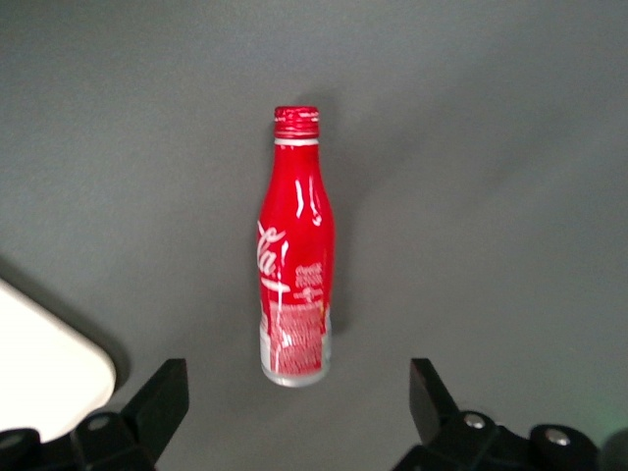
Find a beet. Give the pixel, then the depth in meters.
I can't spot any beet.
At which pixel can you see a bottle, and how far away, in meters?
(295, 266), 0.237 m
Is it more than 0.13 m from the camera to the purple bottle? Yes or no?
No purple bottle in view, so I can't say.
